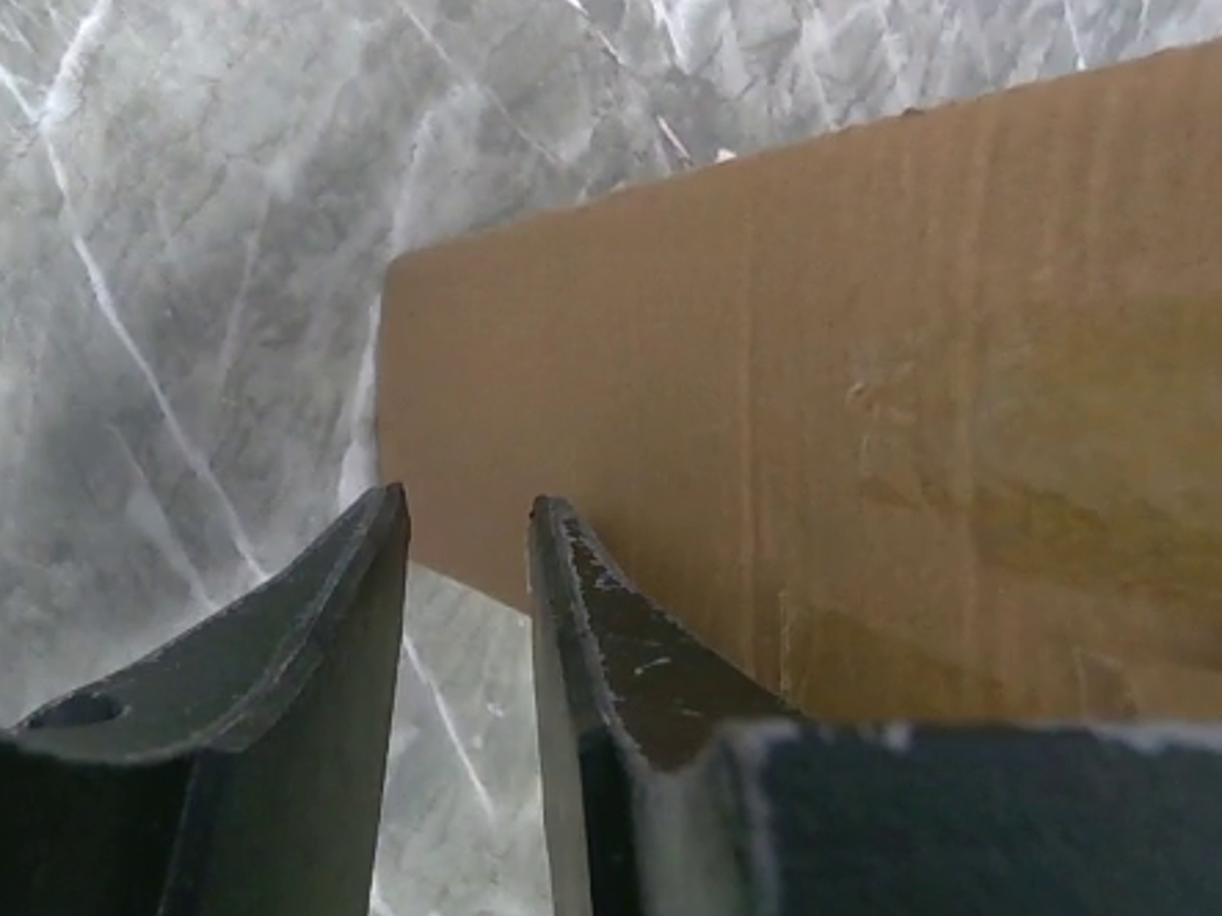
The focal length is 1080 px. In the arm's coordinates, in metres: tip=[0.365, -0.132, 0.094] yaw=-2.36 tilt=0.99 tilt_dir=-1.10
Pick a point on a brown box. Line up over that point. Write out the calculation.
Brown box: pixel (939, 398)
Going straight down, the gripper lands at: (315, 488)
Offset right in the image: about 0.016 m
Offset up in the image: about 0.015 m
Image right, in the arm's axes = (cos(yaw), sin(yaw)) = (cos(-2.36), sin(-2.36)) = (-0.710, -0.704)
Image up, in the arm's axes = (-sin(yaw), cos(yaw)) = (0.704, -0.710)
Move = offset right * image right + offset up * image up = 0.016 * (-0.710, -0.704) + 0.015 * (0.704, -0.710) = (-0.001, -0.022) m
Goal = tip + move = (0.365, -0.132) + (-0.001, -0.022) = (0.364, -0.154) m
Length of the move = sqrt((-0.001)^2 + (-0.022)^2) = 0.022 m
Lined up before the move (within 0.02 m)? 0.022 >= 0.02, so no
